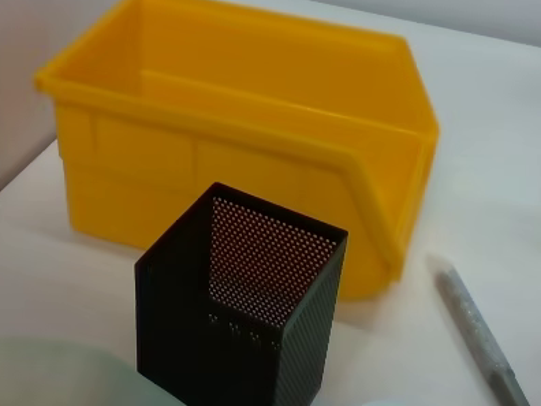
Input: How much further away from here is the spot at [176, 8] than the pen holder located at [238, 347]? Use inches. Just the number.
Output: 7.6
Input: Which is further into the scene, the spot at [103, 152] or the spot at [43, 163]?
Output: spot at [43, 163]
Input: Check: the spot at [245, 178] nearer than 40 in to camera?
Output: yes
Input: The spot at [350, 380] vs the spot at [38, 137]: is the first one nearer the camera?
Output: yes
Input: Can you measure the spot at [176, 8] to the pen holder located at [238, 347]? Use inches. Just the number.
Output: 10.8
